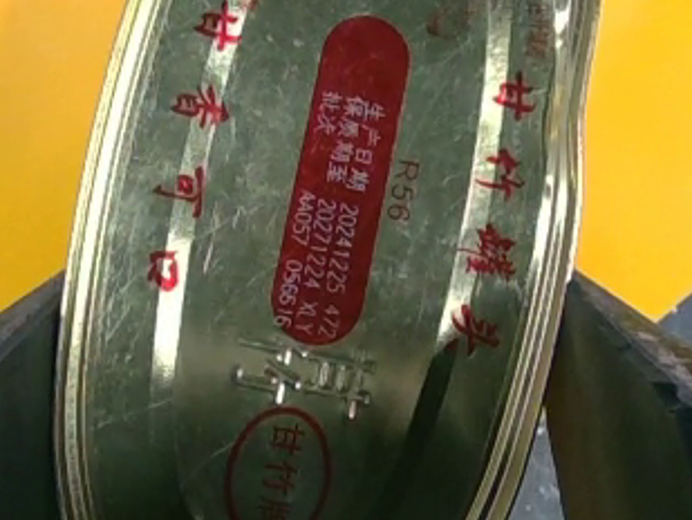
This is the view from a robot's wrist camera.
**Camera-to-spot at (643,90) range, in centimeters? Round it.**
28 centimetres

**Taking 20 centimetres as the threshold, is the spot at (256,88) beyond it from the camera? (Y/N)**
N

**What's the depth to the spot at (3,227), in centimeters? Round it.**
22 centimetres

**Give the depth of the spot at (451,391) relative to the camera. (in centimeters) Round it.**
13 centimetres

